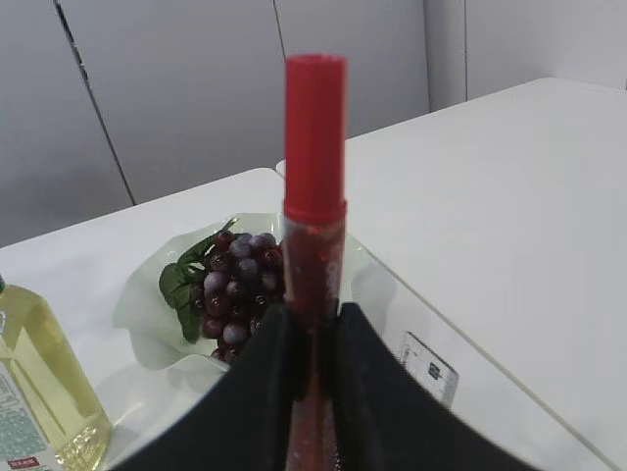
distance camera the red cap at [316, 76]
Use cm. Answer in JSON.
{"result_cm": 8.6}
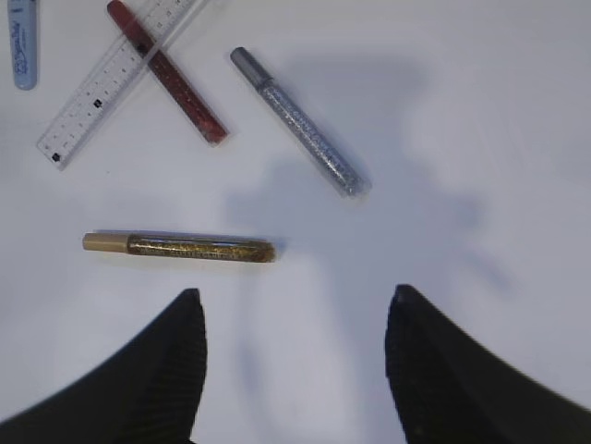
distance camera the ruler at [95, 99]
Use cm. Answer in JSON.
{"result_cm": 32.3}
